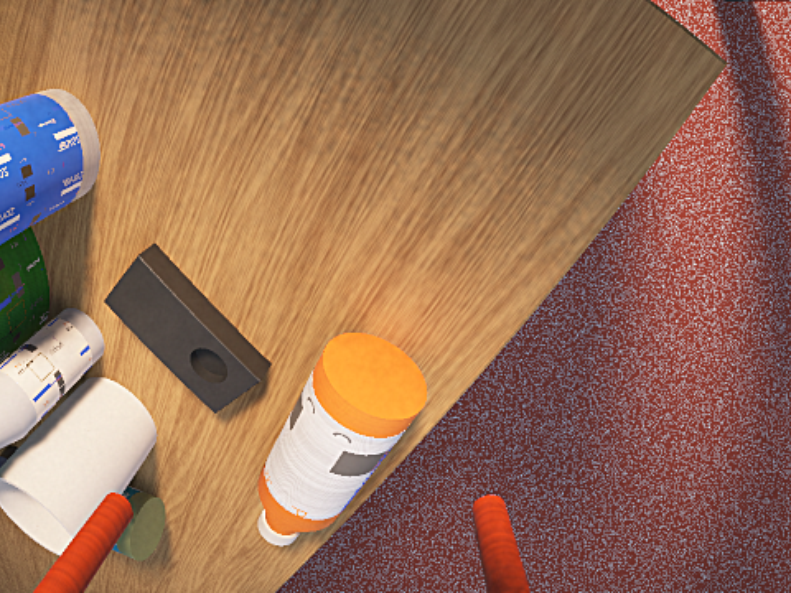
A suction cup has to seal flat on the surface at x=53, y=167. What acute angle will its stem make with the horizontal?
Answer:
About 0 deg
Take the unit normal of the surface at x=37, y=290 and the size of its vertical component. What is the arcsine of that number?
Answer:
About 3 deg
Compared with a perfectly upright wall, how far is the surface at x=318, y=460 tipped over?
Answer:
About 81 deg
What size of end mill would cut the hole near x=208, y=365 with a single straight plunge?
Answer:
About 25 mm
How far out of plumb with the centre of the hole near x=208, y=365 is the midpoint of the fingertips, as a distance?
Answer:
About 131 mm
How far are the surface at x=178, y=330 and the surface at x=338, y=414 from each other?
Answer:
About 115 mm
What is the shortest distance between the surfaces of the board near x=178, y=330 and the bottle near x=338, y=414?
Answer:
About 25 mm
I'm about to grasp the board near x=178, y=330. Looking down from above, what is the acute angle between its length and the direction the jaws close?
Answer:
About 51 deg
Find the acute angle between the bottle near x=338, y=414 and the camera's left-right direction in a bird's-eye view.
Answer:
About 63 deg
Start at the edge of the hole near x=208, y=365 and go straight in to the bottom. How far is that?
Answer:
About 8 mm
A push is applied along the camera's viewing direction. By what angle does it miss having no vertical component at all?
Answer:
About 58 deg
